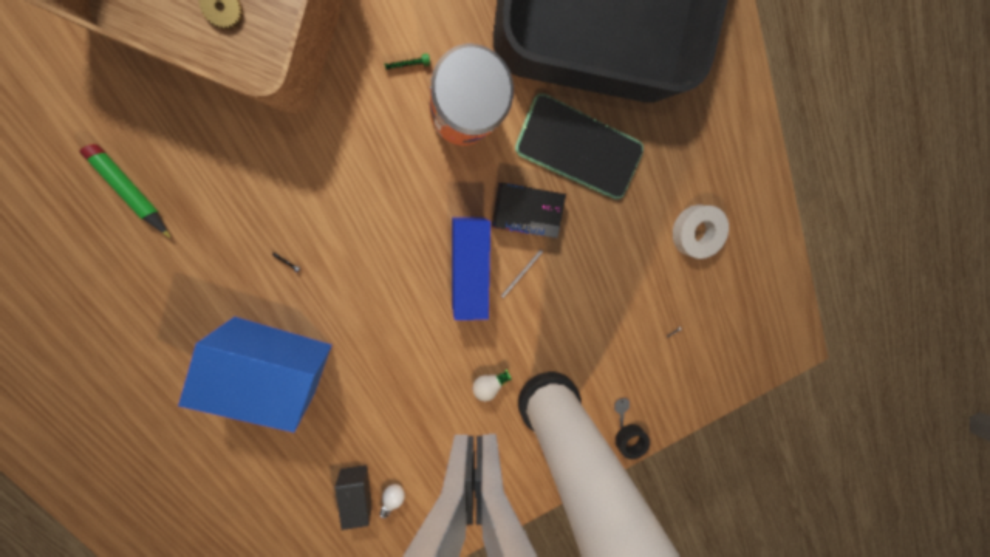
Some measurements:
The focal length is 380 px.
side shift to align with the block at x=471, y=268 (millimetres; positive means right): -14
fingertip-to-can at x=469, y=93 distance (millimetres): 293
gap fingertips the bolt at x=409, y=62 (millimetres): 403
